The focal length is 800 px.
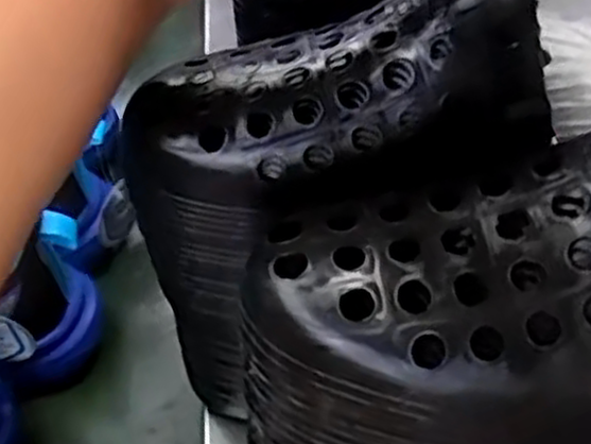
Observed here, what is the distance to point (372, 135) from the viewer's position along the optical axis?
0.884 feet

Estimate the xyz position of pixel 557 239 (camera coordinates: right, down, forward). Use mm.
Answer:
(74, 6, 234)

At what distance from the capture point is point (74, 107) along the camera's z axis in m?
0.245

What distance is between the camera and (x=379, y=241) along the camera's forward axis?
0.243 m

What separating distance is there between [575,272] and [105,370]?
323 mm

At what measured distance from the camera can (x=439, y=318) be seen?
22.9cm

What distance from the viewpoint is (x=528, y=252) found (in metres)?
0.235

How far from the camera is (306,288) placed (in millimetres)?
233

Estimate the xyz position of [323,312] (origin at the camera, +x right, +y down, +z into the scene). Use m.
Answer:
(0.007, 0.026, 0.230)

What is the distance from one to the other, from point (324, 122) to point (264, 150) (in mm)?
21

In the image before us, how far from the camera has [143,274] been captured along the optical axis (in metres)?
0.531

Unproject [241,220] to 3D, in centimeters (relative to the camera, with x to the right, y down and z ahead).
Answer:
(-2.0, 0.0, 28.4)

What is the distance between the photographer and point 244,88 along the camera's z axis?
28.2 cm

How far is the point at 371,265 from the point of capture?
0.236 meters
